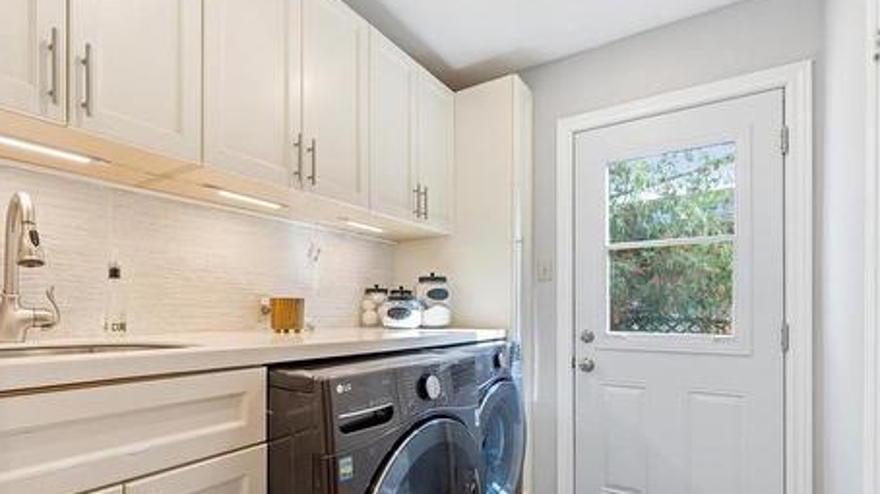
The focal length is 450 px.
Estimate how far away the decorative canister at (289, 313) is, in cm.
169.4
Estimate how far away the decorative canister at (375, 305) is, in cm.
224.2
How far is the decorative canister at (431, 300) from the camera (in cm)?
223.6
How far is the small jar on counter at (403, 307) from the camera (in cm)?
208.0
